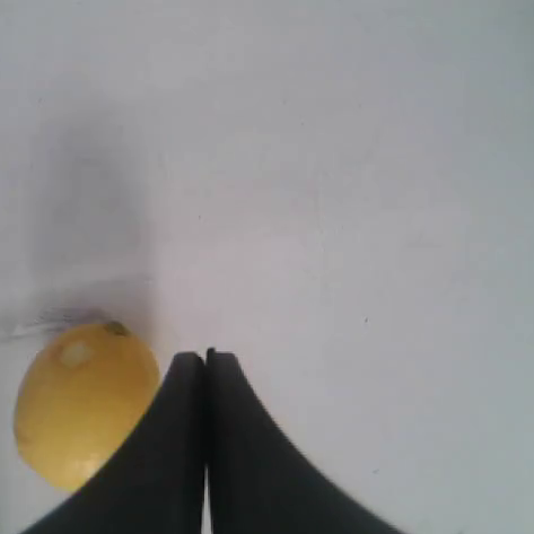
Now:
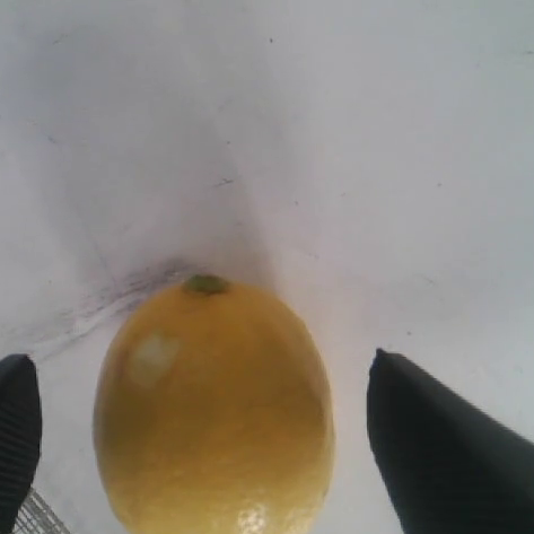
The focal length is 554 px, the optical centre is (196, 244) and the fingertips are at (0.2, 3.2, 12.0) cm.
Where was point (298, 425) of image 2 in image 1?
[136, 413]
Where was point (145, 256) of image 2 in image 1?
[80, 302]
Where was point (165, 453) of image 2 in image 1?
[67, 403]
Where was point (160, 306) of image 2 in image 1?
[87, 330]
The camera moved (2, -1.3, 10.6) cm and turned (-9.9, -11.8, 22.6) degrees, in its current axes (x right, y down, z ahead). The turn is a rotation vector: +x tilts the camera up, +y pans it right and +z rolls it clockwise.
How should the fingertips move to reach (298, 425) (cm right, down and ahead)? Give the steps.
In image 1: (136, 413)
Lens distortion: small
Without the rotation = (136, 413) rotated by (9.9, 11.8, -22.6) degrees = (297, 303)
Shift in y = 303 - 425 = -122 px
Pixels from centre = 303 - 244 = 59 px
Depth = (focal length × move down - pixels from centre × move ahead) / shift = (554 × (-1.3) - 59 × 10.6) / (-122) = (-720.2 - 625.4) / (-122) = -1345.6 / (-122) = 11.0 cm
Right of the camera = (x - centre x) × depth / focal length = (298 - 196) × 11.0 / 554 = 2.0 cm
Down from the camera = (y - centre y) × depth / focal length = (425 - 244) × 11.0 / 554 = 3.6 cm
Offset = (right, down, depth) - fingertips = (2.0, 3.6, 11.0) - (0.2, 3.2, 12.0) = (1.8, 0.4, -1.0) cm
Between the fingers? yes
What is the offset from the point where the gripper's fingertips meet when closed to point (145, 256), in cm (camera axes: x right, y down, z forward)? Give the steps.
In image 1: (80, 302)
Lens distortion: small
Without the rotation = (80, 302) rotated by (9.9, 11.8, -22.6) degrees = (205, 225)
Shift in x = 205 - 145 = 60 px
Pixels from centre = 205 - 196 = 9 px
Depth = (focal length × move right - pixels from centre × move ahead) / shift = (554 × 2 - 9 × 10.6) / 60 = (1108 - 95.4) / 60 = 1012.6 / 60 = 16.9 cm
Right of the camera = (x - centre x) × depth / focal length = (145 - 196) × 16.9 / 554 = -1.6 cm
Down from the camera = (y - centre y) × depth / focal length = (256 - 244) × 16.9 / 554 = 0.4 cm
Offset = (right, down, depth) - fingertips = (-1.6, 0.4, 16.9) - (0.2, 3.2, 12.0) = (-1.8, -2.8, 4.9) cm
Between the fingers? no
